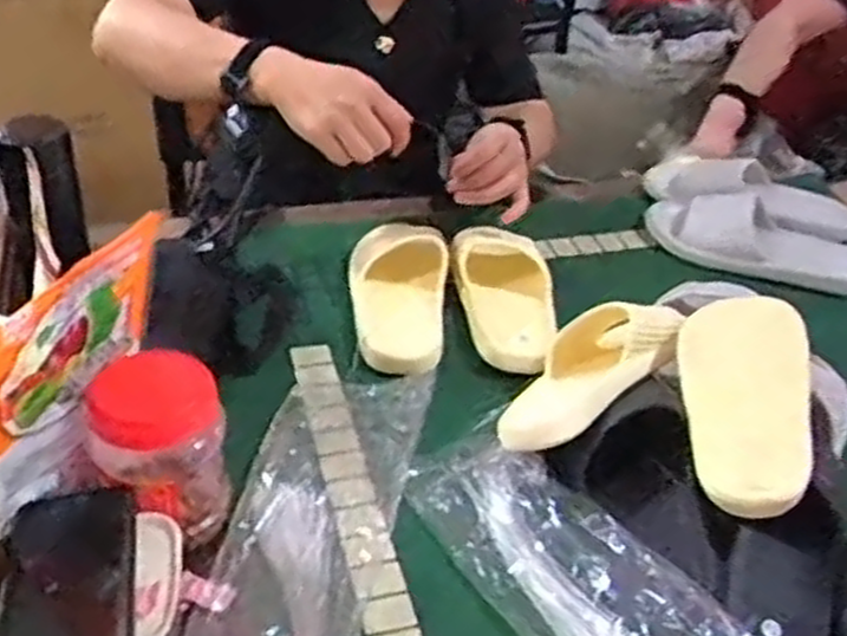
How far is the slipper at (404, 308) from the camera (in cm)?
97.3
